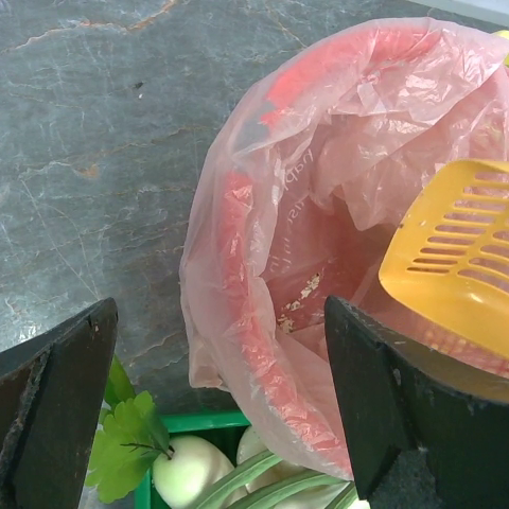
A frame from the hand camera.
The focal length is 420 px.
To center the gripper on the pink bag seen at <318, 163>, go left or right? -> right
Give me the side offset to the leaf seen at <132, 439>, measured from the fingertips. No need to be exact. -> left by 0.06 meters
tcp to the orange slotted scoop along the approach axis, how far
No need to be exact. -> 0.05 meters
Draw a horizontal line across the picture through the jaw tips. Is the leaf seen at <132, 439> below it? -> yes
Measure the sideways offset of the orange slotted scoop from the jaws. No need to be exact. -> right by 0.12 meters
